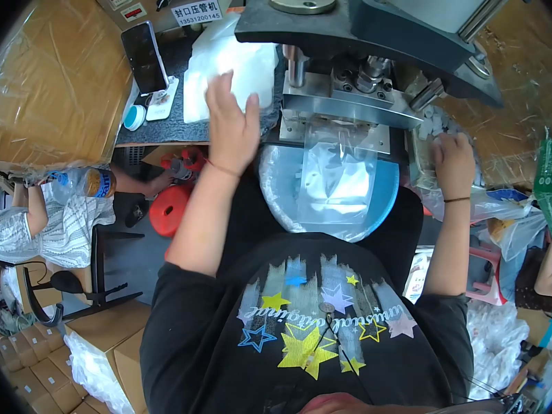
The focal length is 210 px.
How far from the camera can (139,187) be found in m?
0.988

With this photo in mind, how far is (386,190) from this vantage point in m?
0.527

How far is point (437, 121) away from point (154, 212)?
1.170 meters

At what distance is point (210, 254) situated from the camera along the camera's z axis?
0.356 m

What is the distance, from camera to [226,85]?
26.2cm

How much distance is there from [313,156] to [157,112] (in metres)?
0.356

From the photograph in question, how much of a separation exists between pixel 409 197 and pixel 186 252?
0.589 m

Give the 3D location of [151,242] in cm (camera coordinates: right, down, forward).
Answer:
(-74.3, 20.9, 110.9)

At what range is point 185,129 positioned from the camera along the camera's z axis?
395 millimetres

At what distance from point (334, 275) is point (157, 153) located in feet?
3.001

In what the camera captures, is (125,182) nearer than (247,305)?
No

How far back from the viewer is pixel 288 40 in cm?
11.7

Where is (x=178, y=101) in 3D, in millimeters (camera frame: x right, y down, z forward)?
(-218, -233, 396)

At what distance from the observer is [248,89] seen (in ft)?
1.228

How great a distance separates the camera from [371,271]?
385 millimetres

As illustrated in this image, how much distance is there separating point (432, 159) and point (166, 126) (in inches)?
22.27

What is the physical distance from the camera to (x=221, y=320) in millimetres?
254

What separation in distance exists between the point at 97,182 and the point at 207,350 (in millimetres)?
634

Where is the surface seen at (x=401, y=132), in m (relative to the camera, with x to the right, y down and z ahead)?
(0.271, -0.163, 0.387)
